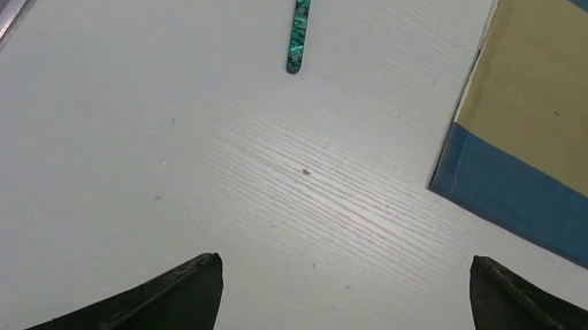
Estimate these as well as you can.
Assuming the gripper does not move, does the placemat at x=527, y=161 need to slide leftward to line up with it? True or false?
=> true
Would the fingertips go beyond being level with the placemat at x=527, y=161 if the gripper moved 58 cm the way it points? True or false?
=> true
